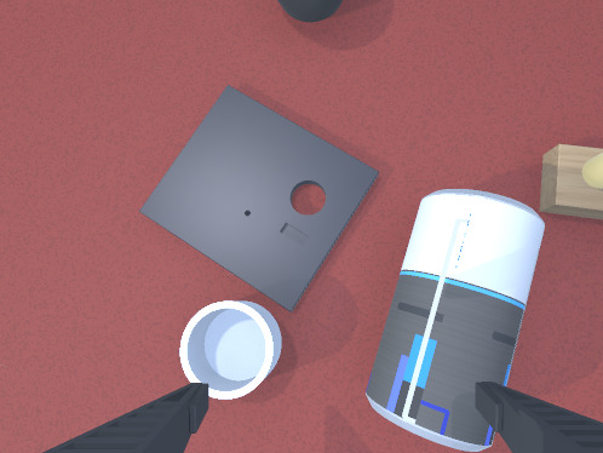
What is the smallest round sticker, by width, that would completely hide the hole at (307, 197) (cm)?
2.4
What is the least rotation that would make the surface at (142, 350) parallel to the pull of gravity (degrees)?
90
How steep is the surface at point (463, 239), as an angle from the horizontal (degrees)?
23
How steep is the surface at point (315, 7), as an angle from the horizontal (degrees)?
78
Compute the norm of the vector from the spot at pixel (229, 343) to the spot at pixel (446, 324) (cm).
13.6
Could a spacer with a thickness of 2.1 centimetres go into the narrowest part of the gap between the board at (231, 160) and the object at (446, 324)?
Yes.
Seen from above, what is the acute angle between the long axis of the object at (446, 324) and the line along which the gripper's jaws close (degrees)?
72
